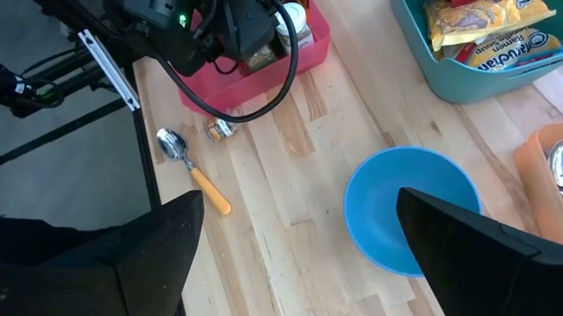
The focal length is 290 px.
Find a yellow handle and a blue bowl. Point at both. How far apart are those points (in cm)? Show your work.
Yellow handle: at (215, 197), depth ≈ 45.8 cm
Blue bowl: at (403, 167), depth ≈ 37.5 cm
Gap in the image plane ≈ 26.8 cm
Depth gap = 45.8 - 37.5 = 8.3 cm
Distance = √(gap in the image plane² + depth gap²) = √(26.8² + 8.3²) = 28.1 cm
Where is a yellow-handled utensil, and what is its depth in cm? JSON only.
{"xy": [172, 144], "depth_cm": 48.7}
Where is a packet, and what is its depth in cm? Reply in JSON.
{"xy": [460, 25], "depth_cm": 36.7}
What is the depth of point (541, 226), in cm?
35.1
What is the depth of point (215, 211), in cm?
46.0
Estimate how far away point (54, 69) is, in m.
0.605
